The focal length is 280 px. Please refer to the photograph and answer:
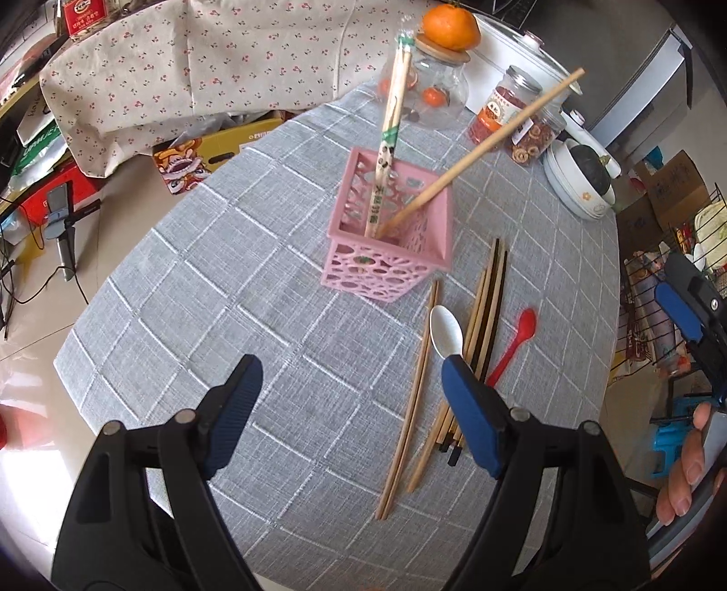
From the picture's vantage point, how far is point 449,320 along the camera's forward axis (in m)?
0.26

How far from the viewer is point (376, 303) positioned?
0.25 m

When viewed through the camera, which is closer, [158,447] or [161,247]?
[158,447]

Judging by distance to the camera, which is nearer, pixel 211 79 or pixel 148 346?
pixel 148 346

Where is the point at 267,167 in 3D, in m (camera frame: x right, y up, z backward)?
(-0.091, 0.130, -0.277)

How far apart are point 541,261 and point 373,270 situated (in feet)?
0.91

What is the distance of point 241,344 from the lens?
0.706 ft

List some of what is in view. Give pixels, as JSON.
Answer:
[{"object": "plain long wooden stick", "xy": [482, 150]}, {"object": "pink perforated plastic holder", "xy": [393, 232]}]

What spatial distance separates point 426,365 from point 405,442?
0.07 metres

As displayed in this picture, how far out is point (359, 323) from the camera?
0.793 feet

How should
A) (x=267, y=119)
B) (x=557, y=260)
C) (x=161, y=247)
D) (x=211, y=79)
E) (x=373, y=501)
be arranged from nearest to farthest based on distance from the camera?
(x=373, y=501)
(x=161, y=247)
(x=557, y=260)
(x=211, y=79)
(x=267, y=119)

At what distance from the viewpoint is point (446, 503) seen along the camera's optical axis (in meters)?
0.20

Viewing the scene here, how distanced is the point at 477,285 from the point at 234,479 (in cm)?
30.1

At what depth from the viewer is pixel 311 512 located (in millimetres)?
177

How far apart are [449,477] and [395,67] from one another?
33.4 centimetres

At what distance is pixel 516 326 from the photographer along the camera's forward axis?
0.902ft

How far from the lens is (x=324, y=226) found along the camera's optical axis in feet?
0.87

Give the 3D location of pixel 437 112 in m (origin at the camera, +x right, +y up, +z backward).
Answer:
(0.141, 0.284, -0.379)
